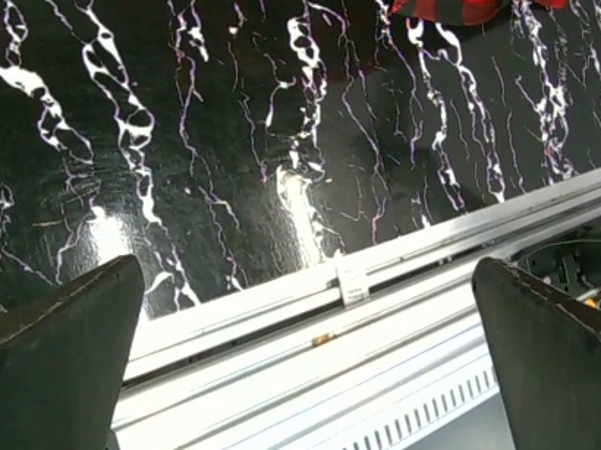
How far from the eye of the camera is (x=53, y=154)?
0.37 m

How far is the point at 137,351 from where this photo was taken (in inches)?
15.46

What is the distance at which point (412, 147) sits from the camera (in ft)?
1.71

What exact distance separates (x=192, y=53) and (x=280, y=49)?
76mm

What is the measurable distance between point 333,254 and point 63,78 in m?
0.24

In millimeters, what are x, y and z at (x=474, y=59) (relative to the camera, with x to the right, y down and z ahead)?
(178, -170, 571)

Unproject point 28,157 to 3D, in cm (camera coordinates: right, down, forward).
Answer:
(-17.3, -4.3, 36.7)

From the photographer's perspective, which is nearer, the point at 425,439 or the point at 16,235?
the point at 16,235

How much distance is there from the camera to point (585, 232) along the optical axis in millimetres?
613

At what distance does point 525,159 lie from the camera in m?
0.60

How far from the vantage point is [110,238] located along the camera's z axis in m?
0.39

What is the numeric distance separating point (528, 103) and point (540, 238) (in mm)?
147

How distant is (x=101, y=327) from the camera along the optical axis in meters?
0.12

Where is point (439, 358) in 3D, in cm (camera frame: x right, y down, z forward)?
(12.5, 12.0, 51.6)

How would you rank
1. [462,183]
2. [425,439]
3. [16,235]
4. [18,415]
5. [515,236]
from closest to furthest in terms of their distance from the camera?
[18,415]
[16,235]
[425,439]
[462,183]
[515,236]

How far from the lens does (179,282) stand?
1.340 feet

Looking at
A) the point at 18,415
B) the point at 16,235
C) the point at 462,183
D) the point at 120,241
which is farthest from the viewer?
the point at 462,183

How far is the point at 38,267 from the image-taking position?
365mm

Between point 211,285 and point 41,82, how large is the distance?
0.18m

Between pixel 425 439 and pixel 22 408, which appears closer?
pixel 22 408

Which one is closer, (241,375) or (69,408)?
(69,408)

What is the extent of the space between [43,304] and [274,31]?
39.1 cm

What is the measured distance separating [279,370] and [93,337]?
1.093 ft
